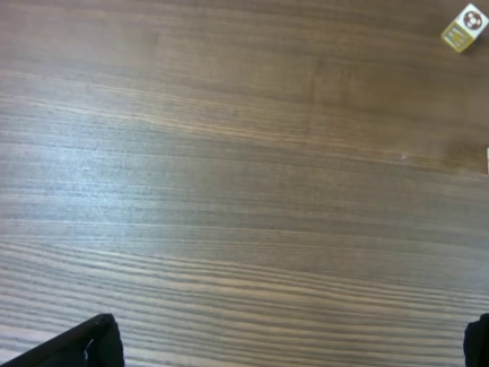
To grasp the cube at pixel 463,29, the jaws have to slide right.
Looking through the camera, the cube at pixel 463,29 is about 0.38m away.
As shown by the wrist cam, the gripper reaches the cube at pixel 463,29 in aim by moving up.
